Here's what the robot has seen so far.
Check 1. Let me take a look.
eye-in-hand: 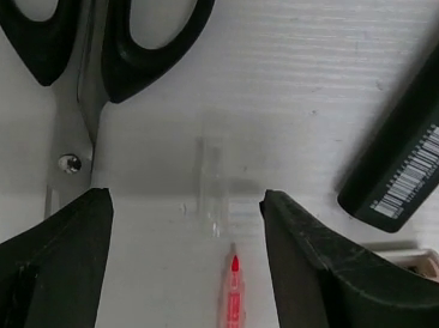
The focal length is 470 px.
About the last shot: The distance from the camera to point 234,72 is 14.3 cm.
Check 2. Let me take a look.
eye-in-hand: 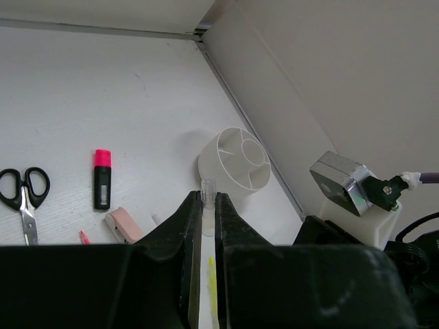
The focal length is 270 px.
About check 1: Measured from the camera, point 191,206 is 16.2 cm away.
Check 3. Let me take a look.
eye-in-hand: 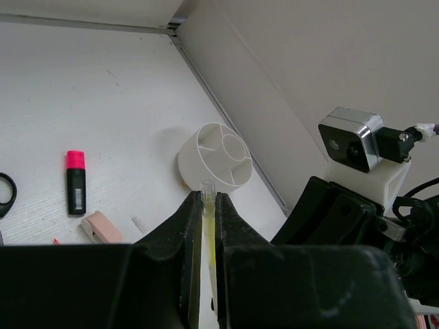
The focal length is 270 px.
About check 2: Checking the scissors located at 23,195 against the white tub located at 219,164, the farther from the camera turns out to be the white tub.
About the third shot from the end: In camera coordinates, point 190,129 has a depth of 15.0 cm.
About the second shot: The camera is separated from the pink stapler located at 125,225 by 41.4 cm.
